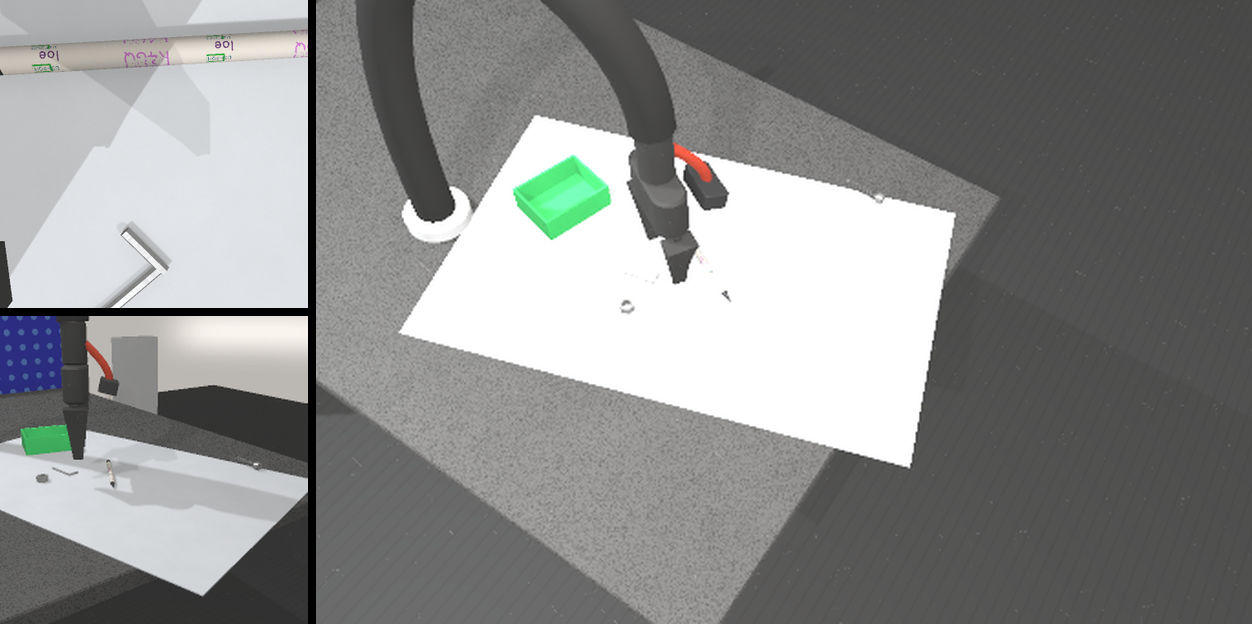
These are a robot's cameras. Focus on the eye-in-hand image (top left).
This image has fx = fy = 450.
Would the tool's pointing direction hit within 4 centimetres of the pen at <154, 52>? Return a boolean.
False
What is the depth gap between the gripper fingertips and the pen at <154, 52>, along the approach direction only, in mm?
About 37 millimetres.
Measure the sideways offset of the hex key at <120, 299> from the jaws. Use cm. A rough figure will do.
Left by 2 centimetres.
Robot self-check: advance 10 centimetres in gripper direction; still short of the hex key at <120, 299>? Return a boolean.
False
